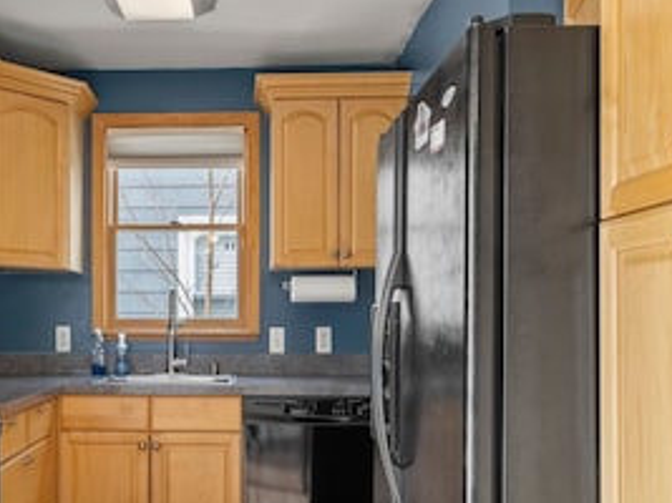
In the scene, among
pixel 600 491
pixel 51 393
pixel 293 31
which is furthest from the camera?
pixel 293 31

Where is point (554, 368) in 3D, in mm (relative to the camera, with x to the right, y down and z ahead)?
(348, 195, 1409)

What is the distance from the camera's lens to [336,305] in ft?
13.6

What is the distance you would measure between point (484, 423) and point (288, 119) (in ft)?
8.97

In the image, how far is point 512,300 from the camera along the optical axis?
4.64ft

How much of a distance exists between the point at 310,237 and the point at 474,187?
2.51 metres

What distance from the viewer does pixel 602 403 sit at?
4.51 ft

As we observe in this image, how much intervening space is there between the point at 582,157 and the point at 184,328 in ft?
9.54

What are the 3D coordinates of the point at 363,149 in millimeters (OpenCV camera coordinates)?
(109, -460, 3936)

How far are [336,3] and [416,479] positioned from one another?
2.29m

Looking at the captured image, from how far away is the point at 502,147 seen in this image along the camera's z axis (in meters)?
1.45

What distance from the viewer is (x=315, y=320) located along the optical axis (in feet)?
13.6

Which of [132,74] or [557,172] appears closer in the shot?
[557,172]

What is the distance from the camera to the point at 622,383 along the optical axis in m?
1.31

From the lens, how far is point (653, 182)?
4.08 feet

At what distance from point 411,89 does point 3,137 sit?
6.04 feet

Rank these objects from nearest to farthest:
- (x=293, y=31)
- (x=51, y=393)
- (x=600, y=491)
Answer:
(x=600, y=491), (x=51, y=393), (x=293, y=31)

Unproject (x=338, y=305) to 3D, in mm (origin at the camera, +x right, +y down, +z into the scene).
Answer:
(0, 275, 4144)

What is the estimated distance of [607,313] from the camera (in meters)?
1.38

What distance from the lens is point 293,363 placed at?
13.5 feet

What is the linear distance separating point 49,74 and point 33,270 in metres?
0.93

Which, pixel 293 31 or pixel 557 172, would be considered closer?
pixel 557 172

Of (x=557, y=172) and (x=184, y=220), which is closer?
(x=557, y=172)
